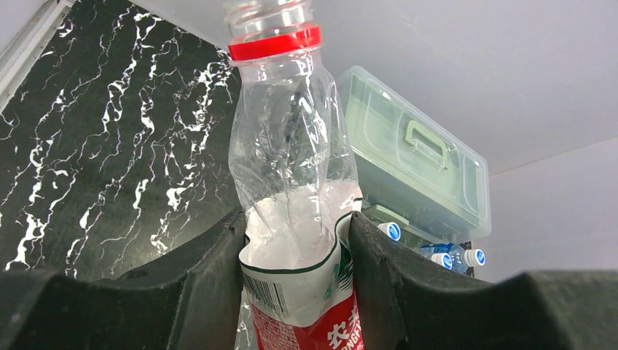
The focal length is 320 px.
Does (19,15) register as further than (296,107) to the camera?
Yes

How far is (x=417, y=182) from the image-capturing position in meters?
0.565

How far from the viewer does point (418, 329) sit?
0.206 ft

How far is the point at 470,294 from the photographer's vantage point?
0.044m

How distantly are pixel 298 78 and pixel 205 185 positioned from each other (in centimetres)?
50.2

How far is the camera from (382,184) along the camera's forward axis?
56.4cm

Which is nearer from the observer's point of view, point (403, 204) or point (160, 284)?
point (160, 284)

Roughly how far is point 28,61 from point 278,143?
59.1cm

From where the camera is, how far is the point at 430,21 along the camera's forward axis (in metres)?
0.582

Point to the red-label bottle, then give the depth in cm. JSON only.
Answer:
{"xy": [291, 146], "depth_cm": 10.7}

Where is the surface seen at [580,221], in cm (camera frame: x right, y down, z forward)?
(68.8, 10.7, 77.2)

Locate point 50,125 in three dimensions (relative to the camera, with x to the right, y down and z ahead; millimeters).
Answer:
(-382, -79, 471)

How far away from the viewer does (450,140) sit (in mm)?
651

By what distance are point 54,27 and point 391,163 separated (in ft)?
2.005

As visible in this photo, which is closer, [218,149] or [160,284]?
[160,284]

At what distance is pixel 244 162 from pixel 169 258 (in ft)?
0.133

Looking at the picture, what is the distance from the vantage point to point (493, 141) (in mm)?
866

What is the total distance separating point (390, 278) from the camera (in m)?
0.081
